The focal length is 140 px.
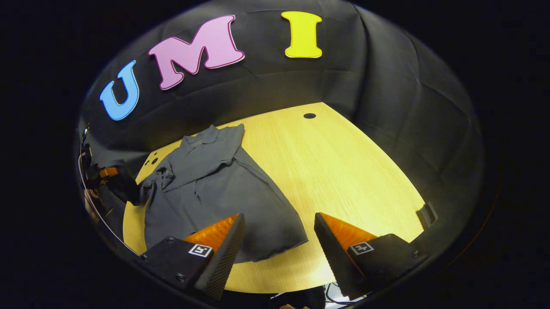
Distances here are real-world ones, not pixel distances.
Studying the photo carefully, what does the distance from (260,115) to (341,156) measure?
47.1cm

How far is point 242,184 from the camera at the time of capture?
0.360 meters

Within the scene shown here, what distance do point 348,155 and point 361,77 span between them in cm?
56.6

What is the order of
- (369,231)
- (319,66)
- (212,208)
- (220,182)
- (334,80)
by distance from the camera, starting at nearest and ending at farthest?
(369,231) < (212,208) < (220,182) < (319,66) < (334,80)

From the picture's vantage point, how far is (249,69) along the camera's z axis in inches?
17.08

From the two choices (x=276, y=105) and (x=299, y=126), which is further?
(x=276, y=105)

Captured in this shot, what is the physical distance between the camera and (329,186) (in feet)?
1.039

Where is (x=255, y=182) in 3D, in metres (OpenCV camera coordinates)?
(-0.056, 0.072, 0.360)

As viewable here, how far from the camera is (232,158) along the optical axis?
0.435 meters

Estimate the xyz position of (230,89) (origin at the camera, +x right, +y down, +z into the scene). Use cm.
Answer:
(-19.0, -32.7, 49.5)

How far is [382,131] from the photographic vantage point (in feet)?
1.822

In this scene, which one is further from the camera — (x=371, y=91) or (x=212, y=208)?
(x=371, y=91)

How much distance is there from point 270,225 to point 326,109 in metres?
0.627

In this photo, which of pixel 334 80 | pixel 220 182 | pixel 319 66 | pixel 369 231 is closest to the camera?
pixel 369 231

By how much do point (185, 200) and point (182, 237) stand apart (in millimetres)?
132

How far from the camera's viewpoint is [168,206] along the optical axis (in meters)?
0.323

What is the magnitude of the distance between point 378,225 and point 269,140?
1.515 feet

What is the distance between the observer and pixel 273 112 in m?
0.675

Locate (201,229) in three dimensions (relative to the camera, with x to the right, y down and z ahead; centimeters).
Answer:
(-18.5, 20.0, 26.3)

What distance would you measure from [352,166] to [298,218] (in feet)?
0.715

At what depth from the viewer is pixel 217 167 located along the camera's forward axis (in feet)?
1.300

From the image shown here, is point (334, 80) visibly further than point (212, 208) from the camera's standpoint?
Yes

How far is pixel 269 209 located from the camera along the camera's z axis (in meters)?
0.293
